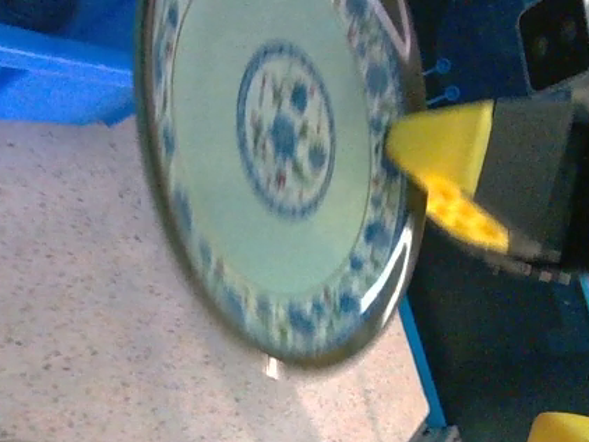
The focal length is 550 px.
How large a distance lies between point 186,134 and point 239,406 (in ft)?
1.038

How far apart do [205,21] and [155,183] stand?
0.053m

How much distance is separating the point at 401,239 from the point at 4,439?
0.215 meters

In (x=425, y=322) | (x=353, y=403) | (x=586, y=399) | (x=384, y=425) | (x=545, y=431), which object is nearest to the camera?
(x=545, y=431)

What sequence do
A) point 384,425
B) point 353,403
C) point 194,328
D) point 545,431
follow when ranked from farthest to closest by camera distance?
point 384,425 > point 353,403 > point 194,328 > point 545,431

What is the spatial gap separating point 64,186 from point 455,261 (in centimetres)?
53.0

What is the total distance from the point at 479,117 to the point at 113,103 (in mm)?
214

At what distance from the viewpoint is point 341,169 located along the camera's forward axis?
7.83 inches

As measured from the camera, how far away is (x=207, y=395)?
14.91 inches

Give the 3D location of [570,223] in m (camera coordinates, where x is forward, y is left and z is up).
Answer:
(0.218, -0.106, -0.001)

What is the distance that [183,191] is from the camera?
0.125m

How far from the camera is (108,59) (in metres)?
0.253

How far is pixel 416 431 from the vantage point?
25.80 inches

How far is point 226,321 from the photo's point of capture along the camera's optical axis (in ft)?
0.421

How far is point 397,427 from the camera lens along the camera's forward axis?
1.988 ft

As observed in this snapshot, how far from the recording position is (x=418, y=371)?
2.355 ft

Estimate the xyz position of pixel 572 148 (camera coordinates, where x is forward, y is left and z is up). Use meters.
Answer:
(0.220, -0.107, 0.028)

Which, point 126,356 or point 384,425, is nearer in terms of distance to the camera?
point 126,356

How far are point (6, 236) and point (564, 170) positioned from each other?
27.2 cm

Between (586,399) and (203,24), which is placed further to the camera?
(586,399)

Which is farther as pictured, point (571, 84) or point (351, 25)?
point (571, 84)

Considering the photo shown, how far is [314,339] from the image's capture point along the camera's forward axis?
165 millimetres

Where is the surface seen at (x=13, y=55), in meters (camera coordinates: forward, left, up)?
(0.213, 0.114, 0.067)
